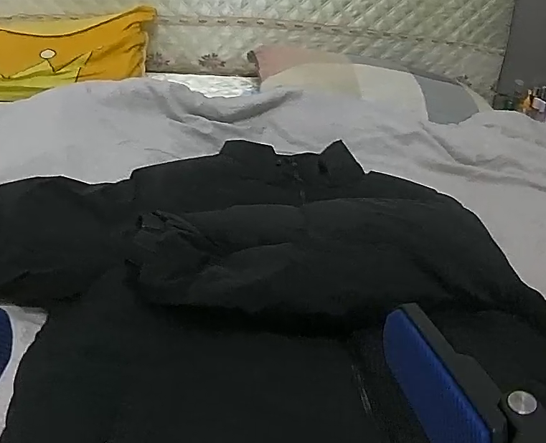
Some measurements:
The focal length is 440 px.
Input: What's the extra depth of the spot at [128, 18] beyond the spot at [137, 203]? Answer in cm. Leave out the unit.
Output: 48.3
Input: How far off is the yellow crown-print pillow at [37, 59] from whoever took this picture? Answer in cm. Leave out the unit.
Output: 93.6
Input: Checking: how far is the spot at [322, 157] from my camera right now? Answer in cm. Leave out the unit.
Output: 69.1
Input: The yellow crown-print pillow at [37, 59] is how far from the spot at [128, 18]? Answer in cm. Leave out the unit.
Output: 26.2
